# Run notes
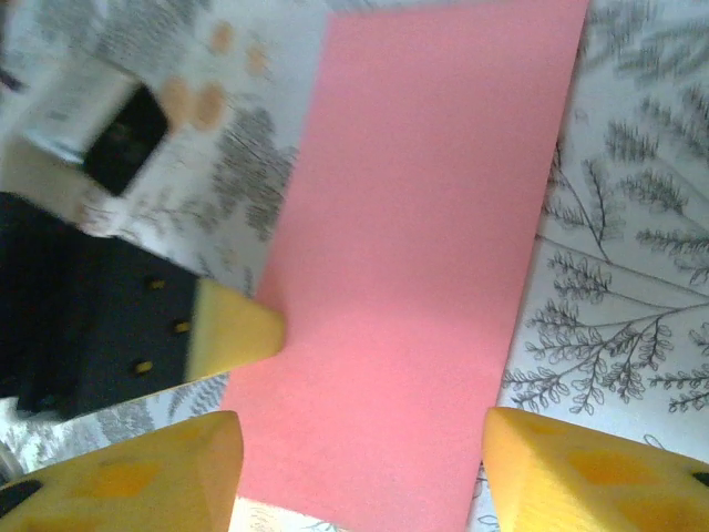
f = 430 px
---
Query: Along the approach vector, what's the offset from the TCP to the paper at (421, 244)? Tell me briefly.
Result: Something like 8.1 cm.
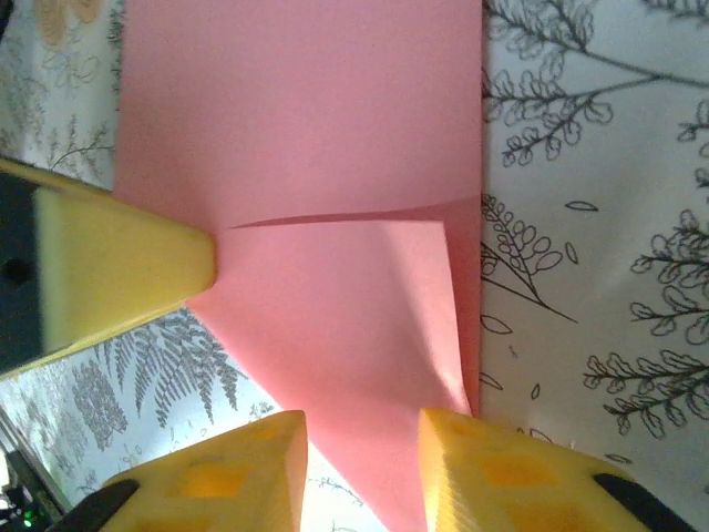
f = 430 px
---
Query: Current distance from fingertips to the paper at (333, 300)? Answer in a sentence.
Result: I'd put it at 3.1 cm.
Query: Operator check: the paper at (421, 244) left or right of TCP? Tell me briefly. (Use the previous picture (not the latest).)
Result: From what I can see, right.
